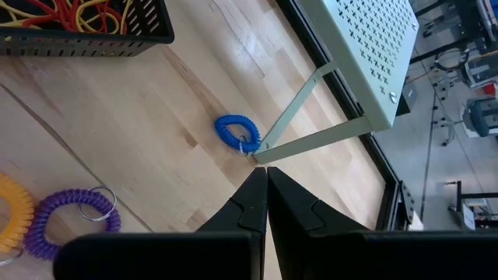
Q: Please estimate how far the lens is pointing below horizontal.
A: 47°
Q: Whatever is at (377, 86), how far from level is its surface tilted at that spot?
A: 0°
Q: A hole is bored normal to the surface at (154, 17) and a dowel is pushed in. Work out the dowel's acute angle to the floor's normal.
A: 78°
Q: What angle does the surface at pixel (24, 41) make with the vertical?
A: 12°
